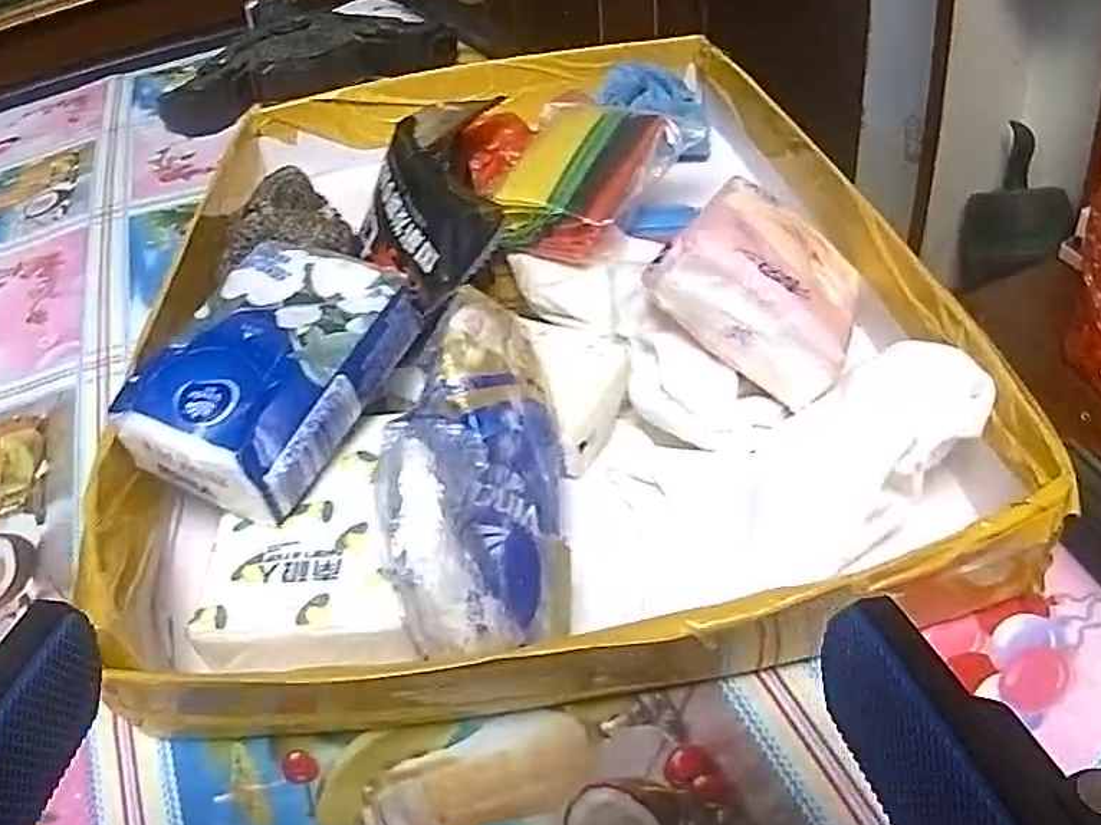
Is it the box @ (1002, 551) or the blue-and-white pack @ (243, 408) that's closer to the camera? The box.
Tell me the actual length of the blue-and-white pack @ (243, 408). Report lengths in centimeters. 7.8 centimeters.
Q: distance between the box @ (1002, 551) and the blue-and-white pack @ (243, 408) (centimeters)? 17.9 centimeters.
